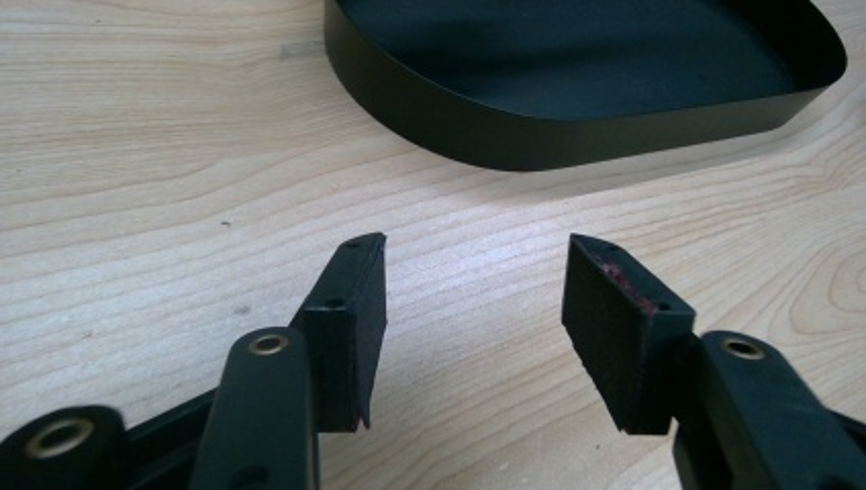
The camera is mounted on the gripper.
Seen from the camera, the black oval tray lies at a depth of 203 millimetres.
